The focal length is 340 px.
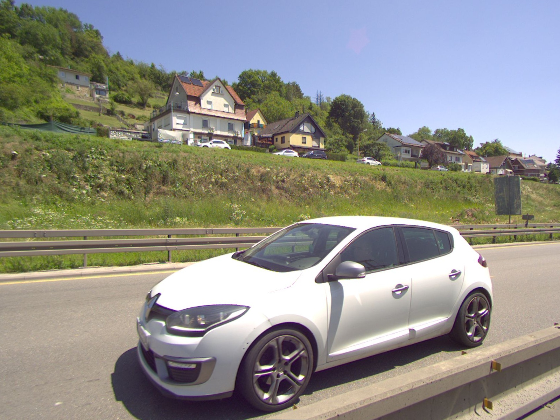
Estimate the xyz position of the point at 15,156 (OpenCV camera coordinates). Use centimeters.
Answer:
(-1484, -290, 1929)

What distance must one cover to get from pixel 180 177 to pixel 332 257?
72.4 ft

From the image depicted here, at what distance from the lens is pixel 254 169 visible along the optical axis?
3083 centimetres

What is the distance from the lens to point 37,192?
17050 mm

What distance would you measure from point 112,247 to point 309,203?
2288 centimetres

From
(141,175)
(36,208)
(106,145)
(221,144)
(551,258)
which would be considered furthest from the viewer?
(221,144)

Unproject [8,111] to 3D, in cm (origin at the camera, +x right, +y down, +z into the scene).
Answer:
(-2941, -1021, 3722)

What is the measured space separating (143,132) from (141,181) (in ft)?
117

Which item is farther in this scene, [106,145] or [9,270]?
[106,145]

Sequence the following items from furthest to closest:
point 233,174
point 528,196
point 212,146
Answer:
1. point 528,196
2. point 212,146
3. point 233,174

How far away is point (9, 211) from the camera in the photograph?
570 inches

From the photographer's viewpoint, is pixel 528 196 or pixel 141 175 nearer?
pixel 141 175

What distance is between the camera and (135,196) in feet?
65.4

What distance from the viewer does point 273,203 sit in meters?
27.0

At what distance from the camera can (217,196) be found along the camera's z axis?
23.2m

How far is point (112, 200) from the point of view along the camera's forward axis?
62.7 feet

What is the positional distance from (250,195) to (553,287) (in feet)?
69.4

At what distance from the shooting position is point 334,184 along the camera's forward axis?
3597 centimetres

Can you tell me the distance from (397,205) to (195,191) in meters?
22.1

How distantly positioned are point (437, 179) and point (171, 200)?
40.9 metres

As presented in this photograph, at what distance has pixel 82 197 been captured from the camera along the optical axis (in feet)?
59.6

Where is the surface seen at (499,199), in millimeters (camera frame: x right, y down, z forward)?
(12047, -559, 18992)
